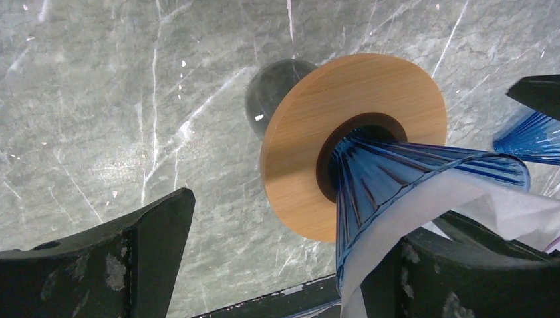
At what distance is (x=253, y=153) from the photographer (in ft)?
1.01

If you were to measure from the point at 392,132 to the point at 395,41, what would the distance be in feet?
0.59

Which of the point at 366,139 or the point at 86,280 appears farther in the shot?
the point at 366,139

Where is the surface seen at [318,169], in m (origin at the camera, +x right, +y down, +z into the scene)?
(0.022, 0.006, 0.164)

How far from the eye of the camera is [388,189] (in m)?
0.11

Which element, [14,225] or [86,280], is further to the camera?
[14,225]

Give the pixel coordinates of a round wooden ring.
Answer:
(344, 125)

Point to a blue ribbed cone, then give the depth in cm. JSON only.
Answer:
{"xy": [391, 179], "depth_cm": 11.1}

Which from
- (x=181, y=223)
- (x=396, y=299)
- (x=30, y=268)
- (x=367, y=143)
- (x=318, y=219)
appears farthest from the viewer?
(x=318, y=219)

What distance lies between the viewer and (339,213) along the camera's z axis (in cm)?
13.9

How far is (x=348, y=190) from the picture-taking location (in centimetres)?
13.5

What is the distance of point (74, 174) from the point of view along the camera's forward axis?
26.3 centimetres

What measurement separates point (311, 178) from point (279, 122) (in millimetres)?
40

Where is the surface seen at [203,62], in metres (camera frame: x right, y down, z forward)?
(-0.067, -0.086, 0.255)

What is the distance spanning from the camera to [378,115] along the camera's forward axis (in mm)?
160

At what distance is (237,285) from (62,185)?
238 mm

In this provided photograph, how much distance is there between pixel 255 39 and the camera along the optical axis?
25.9 centimetres

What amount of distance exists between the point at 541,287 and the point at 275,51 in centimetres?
25.9

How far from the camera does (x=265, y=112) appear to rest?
29.0cm
